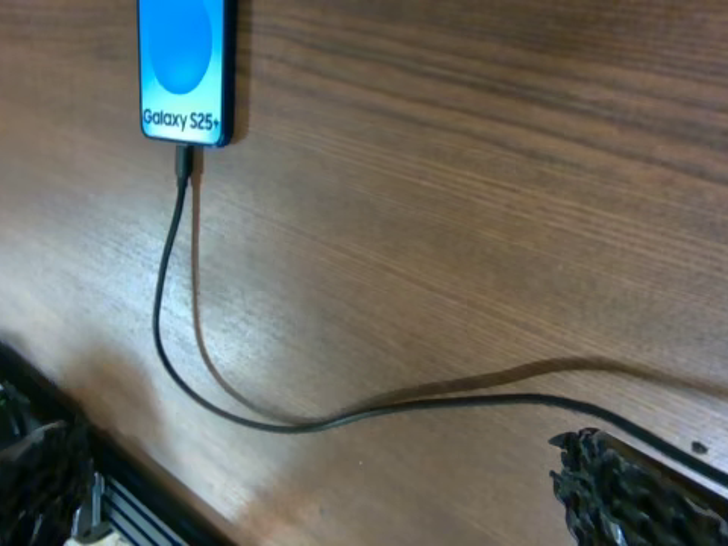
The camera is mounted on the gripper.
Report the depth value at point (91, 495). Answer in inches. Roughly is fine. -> 16 in
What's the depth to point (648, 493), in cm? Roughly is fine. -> 8 cm
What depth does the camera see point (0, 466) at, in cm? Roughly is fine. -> 7 cm
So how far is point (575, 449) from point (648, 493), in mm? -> 21 mm
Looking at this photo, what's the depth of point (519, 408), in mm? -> 223 mm
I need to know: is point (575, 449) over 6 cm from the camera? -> Yes
